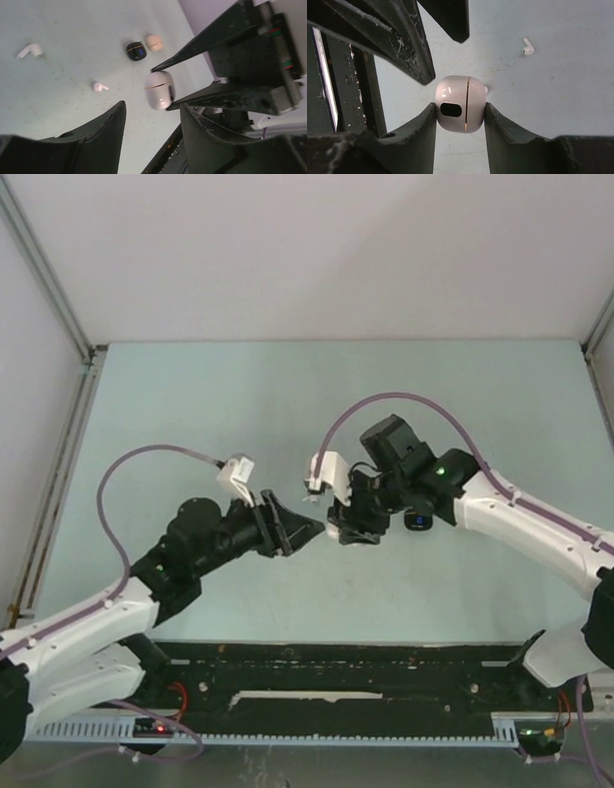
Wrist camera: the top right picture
Input: Estimate the camera's range to the table at (560, 109). (Unit: mm) Just the number.
Output: 295
Input: Estimate the camera's range to the charging case at (461, 104). (Unit: mm) Just the number.
Output: 128
Input: Estimate the camera's range to the surface at (448, 56). (Unit: mm) Just the number.
Output: 279
